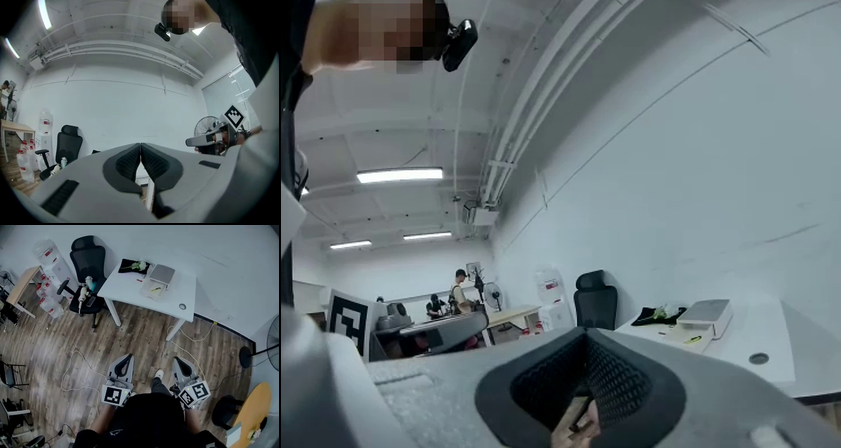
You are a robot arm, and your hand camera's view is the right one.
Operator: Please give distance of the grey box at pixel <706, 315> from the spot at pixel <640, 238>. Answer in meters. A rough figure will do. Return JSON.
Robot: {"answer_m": 0.7}
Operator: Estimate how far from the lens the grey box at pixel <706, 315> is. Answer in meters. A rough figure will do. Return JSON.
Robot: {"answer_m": 0.5}
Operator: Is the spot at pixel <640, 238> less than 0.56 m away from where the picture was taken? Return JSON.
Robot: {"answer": false}
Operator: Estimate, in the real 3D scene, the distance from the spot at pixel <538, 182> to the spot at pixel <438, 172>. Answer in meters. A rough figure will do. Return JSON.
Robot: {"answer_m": 1.3}
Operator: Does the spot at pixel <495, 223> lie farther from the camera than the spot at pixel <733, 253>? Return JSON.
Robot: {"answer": true}
